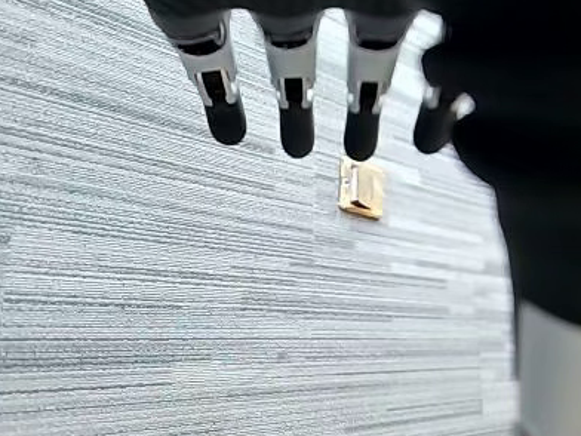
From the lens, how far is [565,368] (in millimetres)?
59

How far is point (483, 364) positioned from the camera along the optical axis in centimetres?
96.2

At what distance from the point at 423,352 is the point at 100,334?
22.27 inches

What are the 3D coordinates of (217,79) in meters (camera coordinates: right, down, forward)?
(-0.022, -0.043, 0.151)

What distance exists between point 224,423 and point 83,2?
1.946 feet

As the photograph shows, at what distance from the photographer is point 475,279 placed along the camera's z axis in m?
0.99

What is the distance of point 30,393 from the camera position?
0.57 meters

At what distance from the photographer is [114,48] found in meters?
0.68

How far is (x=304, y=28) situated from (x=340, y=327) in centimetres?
71.6

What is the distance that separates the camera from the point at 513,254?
0.202 ft

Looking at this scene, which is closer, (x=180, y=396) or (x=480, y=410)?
(x=180, y=396)

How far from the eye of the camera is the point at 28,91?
61.9cm

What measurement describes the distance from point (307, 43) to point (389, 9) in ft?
0.18

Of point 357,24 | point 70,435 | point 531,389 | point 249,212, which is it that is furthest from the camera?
point 249,212

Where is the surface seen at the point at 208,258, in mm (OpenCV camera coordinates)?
(-115, 59, 697)

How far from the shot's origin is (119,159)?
0.66 metres

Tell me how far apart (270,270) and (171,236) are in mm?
157

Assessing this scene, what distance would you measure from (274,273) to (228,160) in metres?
0.19

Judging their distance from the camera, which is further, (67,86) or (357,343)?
(357,343)

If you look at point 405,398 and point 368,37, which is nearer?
point 368,37

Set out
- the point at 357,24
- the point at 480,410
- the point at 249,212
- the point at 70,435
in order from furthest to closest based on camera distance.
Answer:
the point at 480,410 > the point at 249,212 > the point at 70,435 > the point at 357,24

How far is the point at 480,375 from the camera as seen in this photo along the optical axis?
954 millimetres

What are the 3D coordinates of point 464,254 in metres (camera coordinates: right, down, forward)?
(0.385, 0.081, 0.983)
